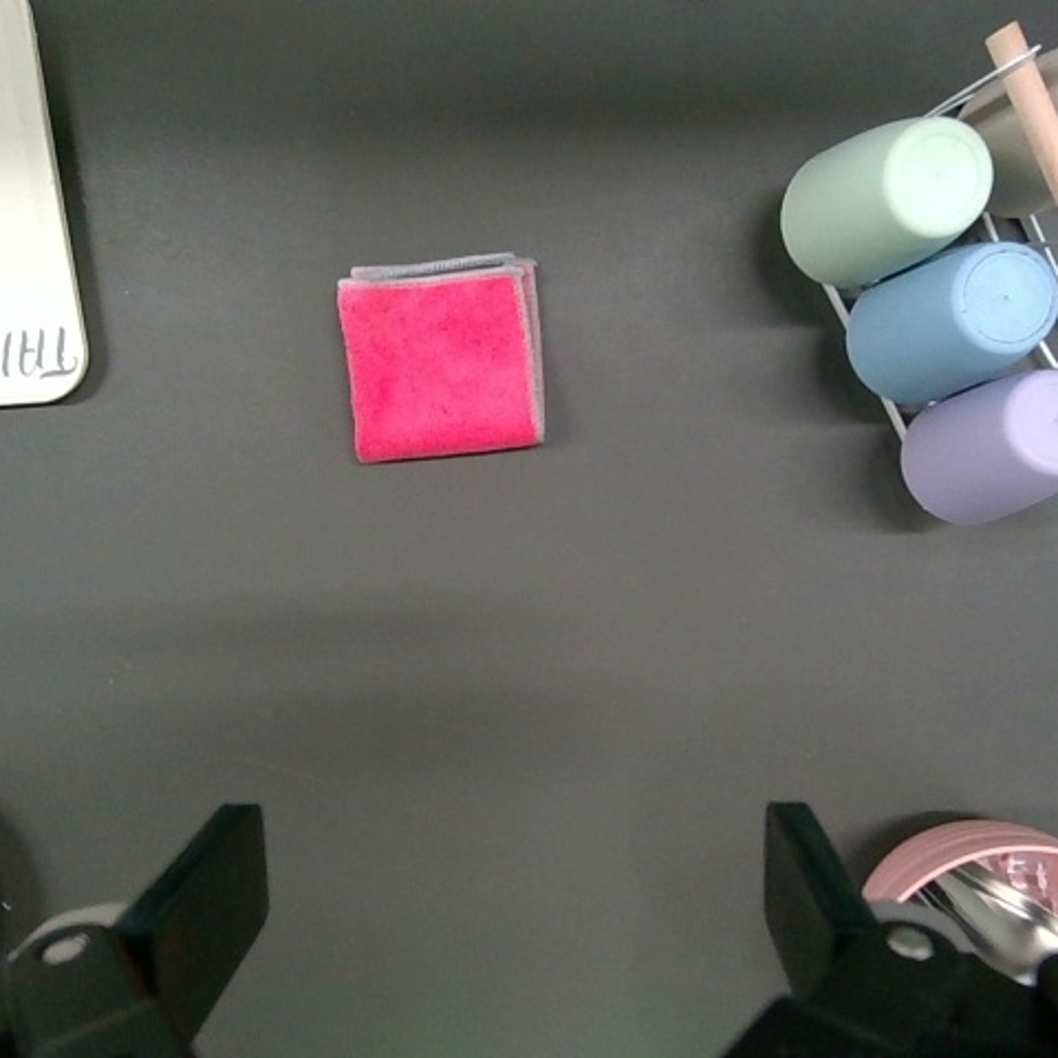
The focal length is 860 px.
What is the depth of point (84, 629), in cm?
58.8
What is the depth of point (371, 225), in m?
0.535
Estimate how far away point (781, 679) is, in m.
0.585
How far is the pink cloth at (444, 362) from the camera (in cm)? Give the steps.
True span ≈ 12.0 cm
Opposite edges: (434, 263), (454, 454)
Apparent span = √((454 - 434)² + (454 - 263)²) = 192 px
Depth = focal length × true span / apparent span = 860 × 12.0 / 192 = 53.8 cm
